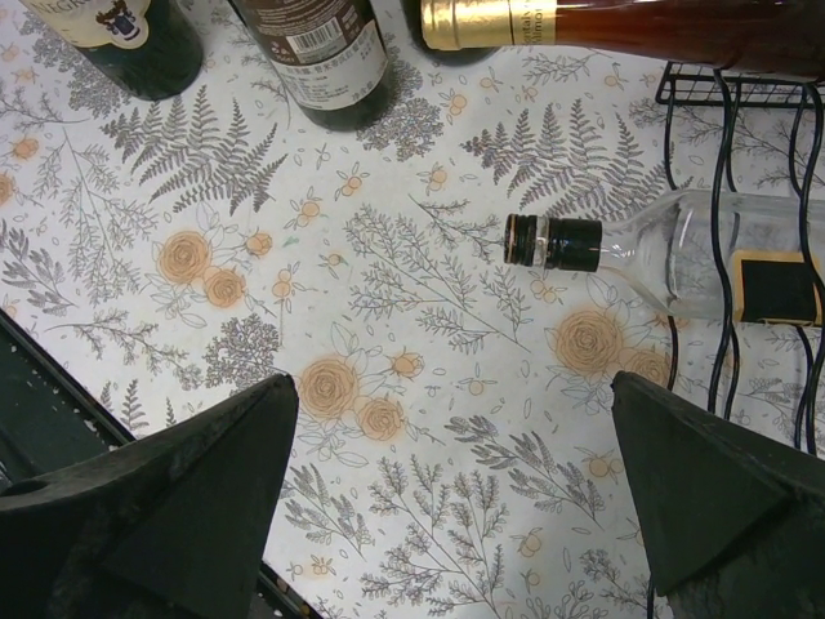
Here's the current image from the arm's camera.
how far is the wine rack near (695, 87) away from the gripper tips
1. 33.9cm
2. 22.8cm
1.
how far is the dark bottle near (316, 35) away from the gripper tips
1. 39.1cm
2. 61.8cm
3. 24.7cm
3.
how far is the floral cloth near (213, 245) away from the gripper tips
1. 21.0cm
2. 14.1cm
3. 31.4cm
3.
